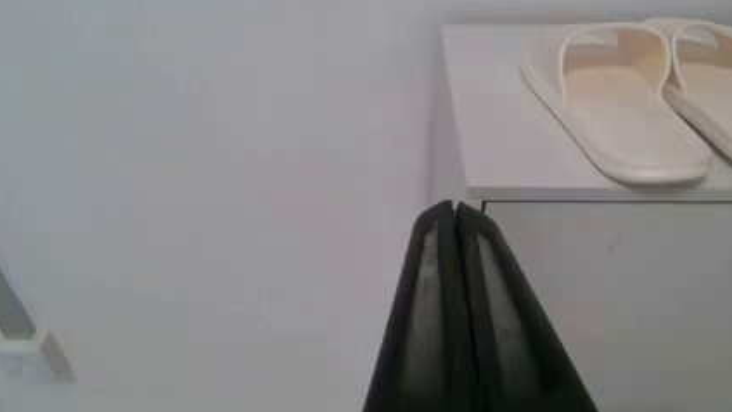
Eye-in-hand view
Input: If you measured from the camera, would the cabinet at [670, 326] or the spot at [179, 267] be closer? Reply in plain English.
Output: The cabinet at [670, 326], I think.
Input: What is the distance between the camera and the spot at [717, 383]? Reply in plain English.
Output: Estimated at 14.6 in.
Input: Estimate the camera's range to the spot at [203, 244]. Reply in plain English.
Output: I'd say 24.5 in.
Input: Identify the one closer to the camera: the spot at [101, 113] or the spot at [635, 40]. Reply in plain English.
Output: I'd say the spot at [635, 40].
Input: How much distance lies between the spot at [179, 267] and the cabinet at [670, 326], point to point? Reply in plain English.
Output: About 19.9 in apart.
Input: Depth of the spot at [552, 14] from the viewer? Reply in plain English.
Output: The depth is 19.0 in.
